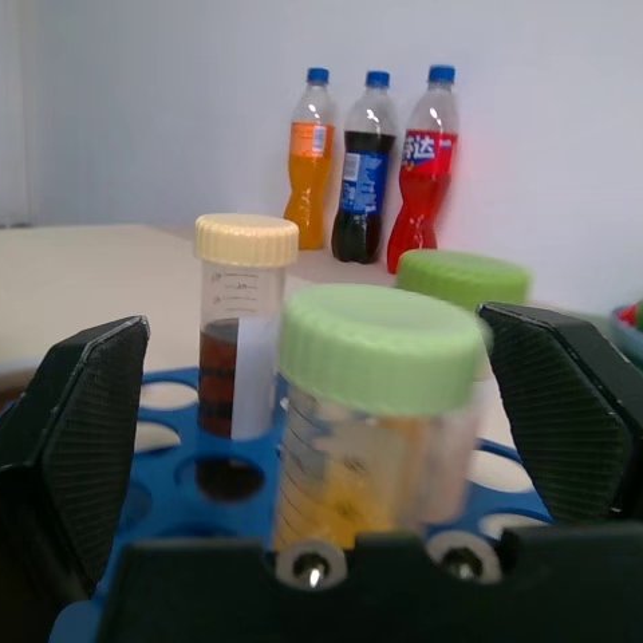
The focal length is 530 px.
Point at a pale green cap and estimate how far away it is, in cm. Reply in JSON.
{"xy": [370, 348], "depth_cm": 7.9}
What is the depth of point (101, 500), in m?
0.074
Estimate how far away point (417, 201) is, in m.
0.633
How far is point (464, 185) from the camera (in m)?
0.630
